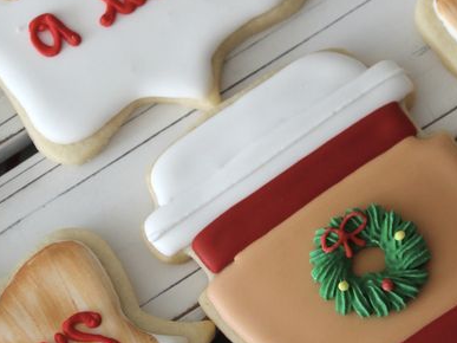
If I'm looking through this camera, how far away is the green icing wreath located at (373, 282)? Tell me briefly. The green icing wreath located at (373, 282) sits about 43.4 centimeters away.
How far back from the lens is the red icing band located at (300, 185)? Tell me briefly. Its depth is about 44.3 centimeters.
If you stretched a string from the red icing band located at (300, 185) straight to the green icing wreath located at (373, 282), how long would it be? Tell me briefly. Somewhere around 2.8 centimeters.
In this picture, how far from the camera is the white icing lid located at (262, 138)? Tell me briefly. 44.6 centimeters.
Quick sanity check: the spot at (250, 166) more than 70 centimeters out from the camera? True or false? false
What is the depth value of the spot at (47, 73)? Tell me briefly. 45.3 centimeters, roughly.
depth of the spot at (139, 133)
Tell me briefly. About 45.9 centimeters.
